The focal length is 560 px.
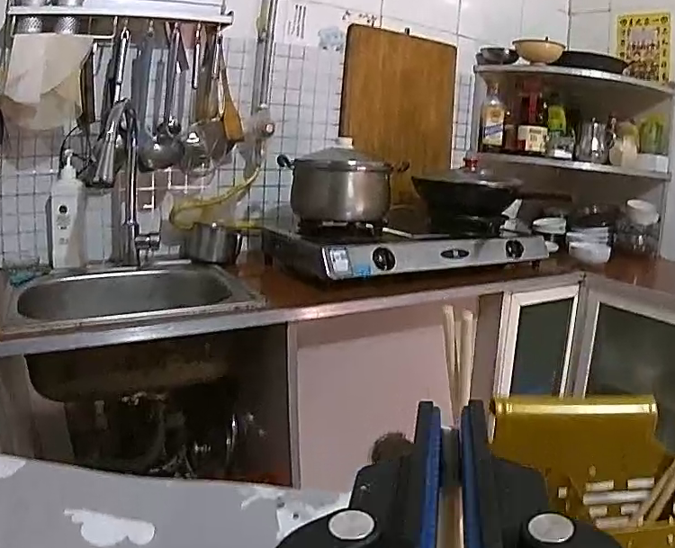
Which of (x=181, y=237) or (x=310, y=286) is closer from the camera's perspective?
(x=310, y=286)

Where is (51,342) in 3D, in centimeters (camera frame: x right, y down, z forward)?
(-47.6, 10.7, 82.7)

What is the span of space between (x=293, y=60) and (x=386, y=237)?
2.062 ft

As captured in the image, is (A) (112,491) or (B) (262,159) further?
(B) (262,159)

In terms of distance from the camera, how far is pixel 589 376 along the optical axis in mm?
1519

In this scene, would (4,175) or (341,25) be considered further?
(341,25)

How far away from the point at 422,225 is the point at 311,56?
605 mm

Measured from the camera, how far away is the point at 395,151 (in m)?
1.76

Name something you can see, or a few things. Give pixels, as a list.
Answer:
- yellow basket (665, 509)

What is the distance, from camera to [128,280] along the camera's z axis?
3.974ft

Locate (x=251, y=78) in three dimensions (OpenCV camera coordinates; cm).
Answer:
(-25.7, -54.3, 149.3)

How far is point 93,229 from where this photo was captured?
4.452 ft

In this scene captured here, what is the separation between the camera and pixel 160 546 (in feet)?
1.26

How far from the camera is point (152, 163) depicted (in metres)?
1.31

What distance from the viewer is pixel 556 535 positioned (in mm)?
66

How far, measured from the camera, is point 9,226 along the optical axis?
125.4 cm

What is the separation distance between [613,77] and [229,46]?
1.24 metres

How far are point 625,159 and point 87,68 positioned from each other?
1694mm
